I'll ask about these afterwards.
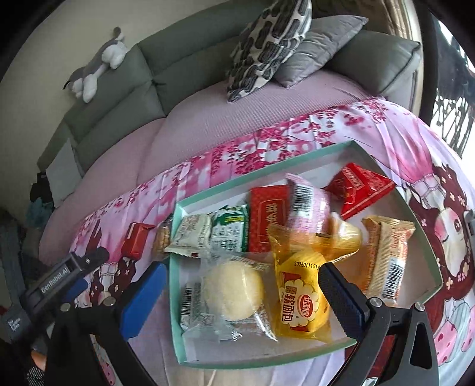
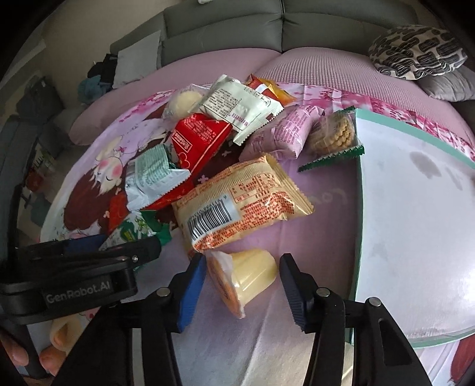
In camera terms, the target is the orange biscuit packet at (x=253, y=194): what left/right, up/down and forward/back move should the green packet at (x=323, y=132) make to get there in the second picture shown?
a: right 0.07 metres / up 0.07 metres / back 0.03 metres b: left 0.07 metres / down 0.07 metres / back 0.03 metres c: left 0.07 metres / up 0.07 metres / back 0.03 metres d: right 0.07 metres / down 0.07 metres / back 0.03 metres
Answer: b: left 0.07 metres / down 0.07 metres / back 0.03 metres
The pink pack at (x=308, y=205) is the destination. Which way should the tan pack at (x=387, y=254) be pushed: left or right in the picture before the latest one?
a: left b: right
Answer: a: left
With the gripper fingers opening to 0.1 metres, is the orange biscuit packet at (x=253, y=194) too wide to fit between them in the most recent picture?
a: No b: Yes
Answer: a: No
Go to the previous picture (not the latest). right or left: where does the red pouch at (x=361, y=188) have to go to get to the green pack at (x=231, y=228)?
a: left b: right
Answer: a: left
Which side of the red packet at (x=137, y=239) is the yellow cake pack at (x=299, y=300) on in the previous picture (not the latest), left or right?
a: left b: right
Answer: b: right
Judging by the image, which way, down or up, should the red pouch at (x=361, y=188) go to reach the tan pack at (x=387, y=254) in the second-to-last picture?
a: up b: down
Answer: b: down
